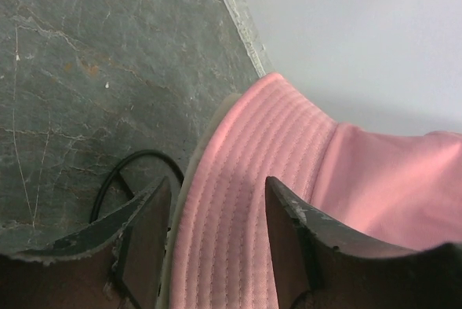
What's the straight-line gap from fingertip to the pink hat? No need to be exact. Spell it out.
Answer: ninety-one millimetres
